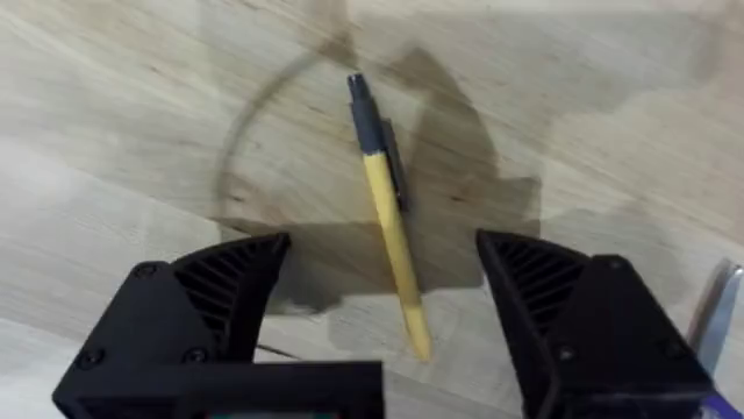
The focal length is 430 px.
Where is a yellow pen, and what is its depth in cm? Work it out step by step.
Pixel: (390, 221)
Opposite edges: (361, 75), (426, 359)
Apparent size = √((426 − 361)² + (359 − 75)²) = 291 px
Real size ≈ 14.4 cm
Distance = focal length × real size ÷ apparent size = 430 × 14.4 ÷ 291 = 21.3 cm
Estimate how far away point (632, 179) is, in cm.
20.1
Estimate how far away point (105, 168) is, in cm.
19.5
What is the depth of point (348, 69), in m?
0.184
